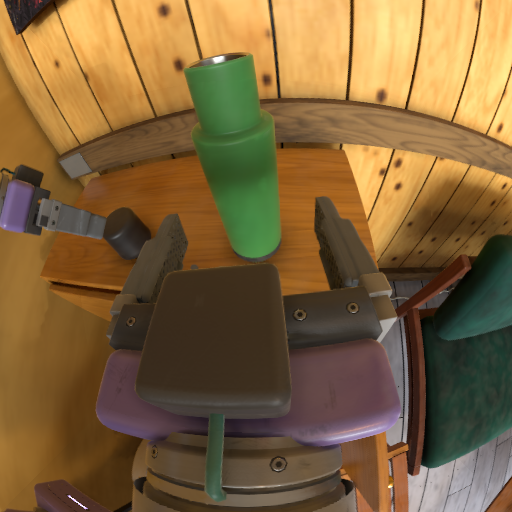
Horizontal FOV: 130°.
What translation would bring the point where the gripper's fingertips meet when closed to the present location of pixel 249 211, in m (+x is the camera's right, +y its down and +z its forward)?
(-0.001, -0.021, 0.071)

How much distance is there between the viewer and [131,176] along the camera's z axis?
490 mm

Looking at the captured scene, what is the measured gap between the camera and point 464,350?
1.516 feet

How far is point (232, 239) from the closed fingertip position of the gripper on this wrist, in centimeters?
13.3

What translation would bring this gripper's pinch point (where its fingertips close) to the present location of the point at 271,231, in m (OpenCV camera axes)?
(0.025, -0.005, 0.117)

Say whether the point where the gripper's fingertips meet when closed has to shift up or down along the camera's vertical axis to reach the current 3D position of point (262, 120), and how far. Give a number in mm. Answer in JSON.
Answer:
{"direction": "up", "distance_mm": 90}

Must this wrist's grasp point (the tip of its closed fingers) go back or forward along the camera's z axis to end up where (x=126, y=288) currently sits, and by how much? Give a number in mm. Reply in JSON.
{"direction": "back", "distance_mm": 57}

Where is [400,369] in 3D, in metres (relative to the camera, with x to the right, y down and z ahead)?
(0.718, 0.564, 0.858)

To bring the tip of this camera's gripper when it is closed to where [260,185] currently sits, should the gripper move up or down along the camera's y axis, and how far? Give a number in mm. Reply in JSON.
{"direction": "up", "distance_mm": 41}

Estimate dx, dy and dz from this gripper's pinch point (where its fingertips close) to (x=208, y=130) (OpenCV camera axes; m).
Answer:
(-0.032, -0.077, 0.005)

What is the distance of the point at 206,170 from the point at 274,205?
0.086 m

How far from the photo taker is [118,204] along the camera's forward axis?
44.0 centimetres

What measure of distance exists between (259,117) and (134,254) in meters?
0.302

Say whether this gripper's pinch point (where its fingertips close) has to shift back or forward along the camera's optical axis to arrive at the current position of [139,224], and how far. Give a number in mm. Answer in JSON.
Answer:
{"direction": "forward", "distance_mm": 183}

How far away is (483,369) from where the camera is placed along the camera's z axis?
0.401m

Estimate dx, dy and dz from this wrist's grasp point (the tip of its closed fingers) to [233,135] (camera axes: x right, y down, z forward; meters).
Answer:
(-0.012, -0.070, 0.003)

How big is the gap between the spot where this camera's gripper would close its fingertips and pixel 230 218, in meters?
0.090

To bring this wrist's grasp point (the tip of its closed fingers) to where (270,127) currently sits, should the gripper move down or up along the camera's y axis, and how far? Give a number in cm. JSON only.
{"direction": "up", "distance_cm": 8.2}

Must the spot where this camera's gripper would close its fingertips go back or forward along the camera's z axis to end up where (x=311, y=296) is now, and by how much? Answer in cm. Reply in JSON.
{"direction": "back", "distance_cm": 8.3}

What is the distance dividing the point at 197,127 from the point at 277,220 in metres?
0.144
